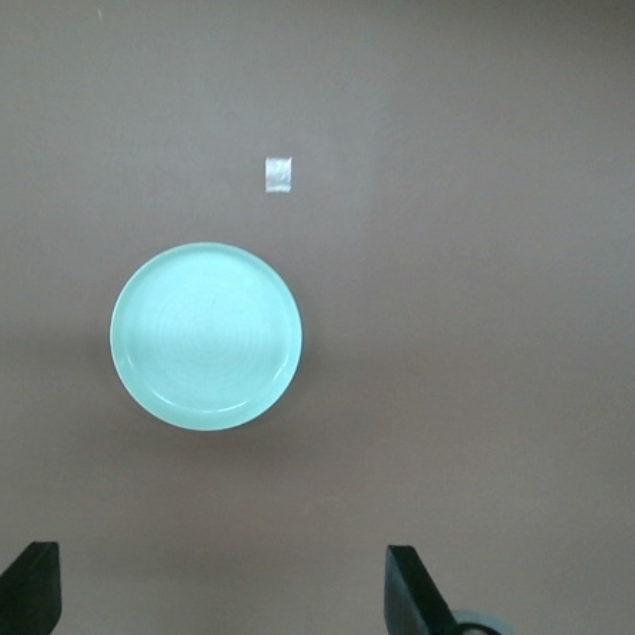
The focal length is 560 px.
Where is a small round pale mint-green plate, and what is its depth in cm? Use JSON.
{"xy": [206, 331], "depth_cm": 54.9}
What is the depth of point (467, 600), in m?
0.636
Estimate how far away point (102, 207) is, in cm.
51.8
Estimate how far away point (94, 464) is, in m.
0.569
